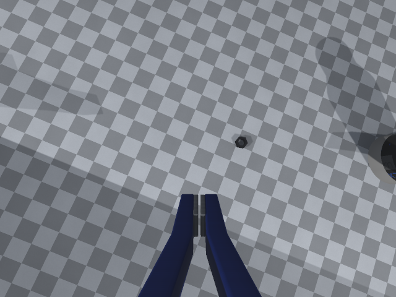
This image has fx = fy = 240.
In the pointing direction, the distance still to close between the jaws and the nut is 11.3 cm.
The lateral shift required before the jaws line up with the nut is 4.2 cm to the right.
